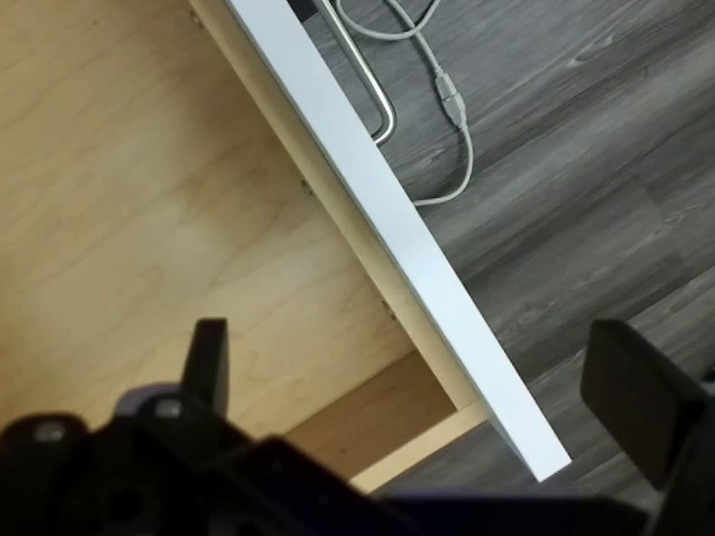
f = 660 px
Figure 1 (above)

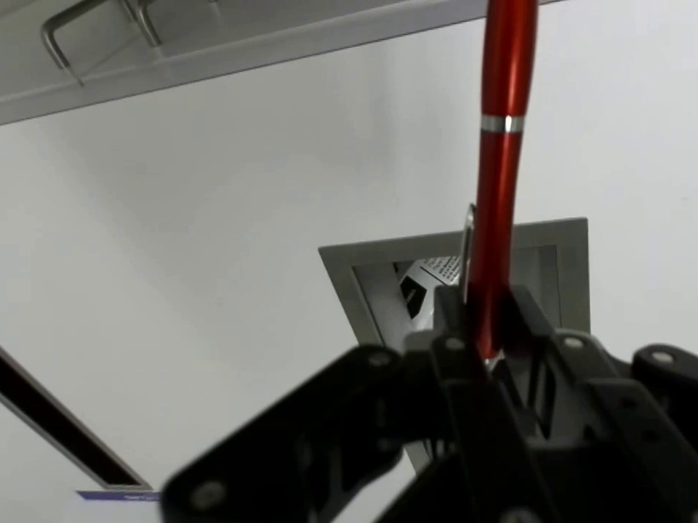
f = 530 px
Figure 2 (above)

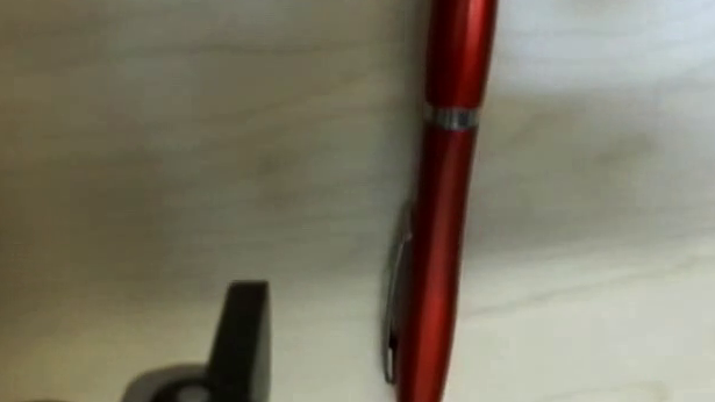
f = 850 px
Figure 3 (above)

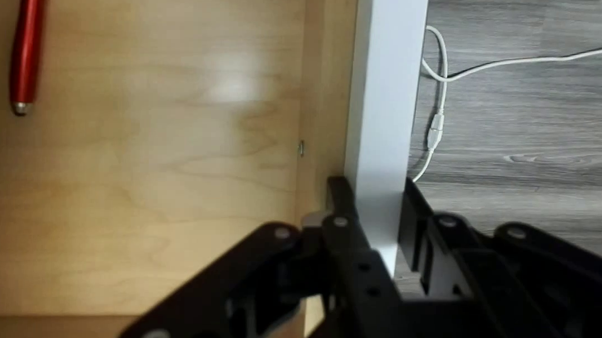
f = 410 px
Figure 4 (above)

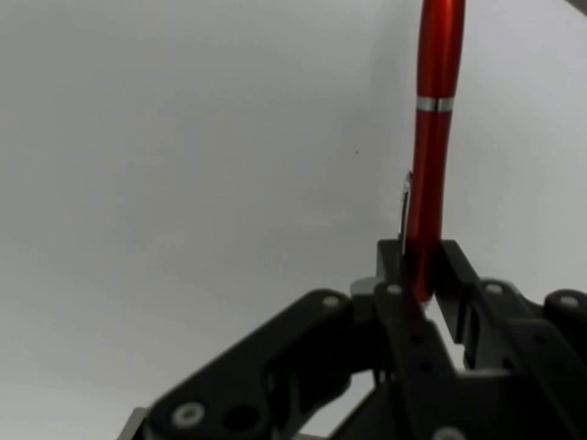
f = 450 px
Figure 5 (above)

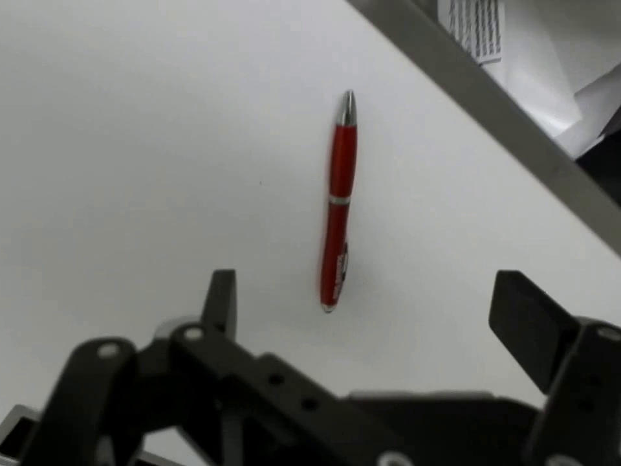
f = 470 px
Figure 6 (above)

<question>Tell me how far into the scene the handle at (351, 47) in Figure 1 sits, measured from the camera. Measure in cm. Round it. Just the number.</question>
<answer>105</answer>
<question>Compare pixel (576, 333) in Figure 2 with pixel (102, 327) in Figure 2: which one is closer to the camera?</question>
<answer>pixel (576, 333) in Figure 2</answer>
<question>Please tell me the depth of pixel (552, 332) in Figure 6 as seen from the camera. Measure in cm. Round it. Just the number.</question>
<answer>13</answer>
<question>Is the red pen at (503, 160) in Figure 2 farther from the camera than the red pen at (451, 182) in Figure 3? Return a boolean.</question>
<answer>false</answer>
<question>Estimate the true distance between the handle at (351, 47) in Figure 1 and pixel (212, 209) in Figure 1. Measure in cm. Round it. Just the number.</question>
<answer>75</answer>
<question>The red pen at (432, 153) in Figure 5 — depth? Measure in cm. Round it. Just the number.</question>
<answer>15</answer>
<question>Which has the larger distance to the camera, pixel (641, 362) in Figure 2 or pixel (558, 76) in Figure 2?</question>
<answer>pixel (558, 76) in Figure 2</answer>
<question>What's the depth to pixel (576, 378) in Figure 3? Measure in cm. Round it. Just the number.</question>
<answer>21</answer>
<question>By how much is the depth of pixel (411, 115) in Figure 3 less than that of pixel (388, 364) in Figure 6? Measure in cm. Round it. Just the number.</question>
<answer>17</answer>
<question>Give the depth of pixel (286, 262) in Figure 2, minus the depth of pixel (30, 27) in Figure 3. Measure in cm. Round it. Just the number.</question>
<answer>19</answer>
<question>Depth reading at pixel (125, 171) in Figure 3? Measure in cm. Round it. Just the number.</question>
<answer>19</answer>
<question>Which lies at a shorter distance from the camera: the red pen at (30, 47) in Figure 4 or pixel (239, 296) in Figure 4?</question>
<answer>pixel (239, 296) in Figure 4</answer>
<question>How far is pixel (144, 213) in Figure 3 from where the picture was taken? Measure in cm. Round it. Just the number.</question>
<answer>19</answer>
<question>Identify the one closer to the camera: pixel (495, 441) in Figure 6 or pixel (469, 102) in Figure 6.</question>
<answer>pixel (495, 441) in Figure 6</answer>
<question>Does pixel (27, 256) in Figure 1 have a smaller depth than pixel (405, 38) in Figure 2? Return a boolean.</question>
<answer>false</answer>
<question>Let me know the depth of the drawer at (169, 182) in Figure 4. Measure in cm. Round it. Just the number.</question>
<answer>24</answer>
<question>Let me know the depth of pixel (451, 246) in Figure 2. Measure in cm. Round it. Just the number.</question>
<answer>33</answer>
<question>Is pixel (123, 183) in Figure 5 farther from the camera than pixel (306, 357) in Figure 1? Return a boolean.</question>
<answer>false</answer>
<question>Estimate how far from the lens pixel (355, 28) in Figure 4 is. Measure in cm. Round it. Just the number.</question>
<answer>14</answer>
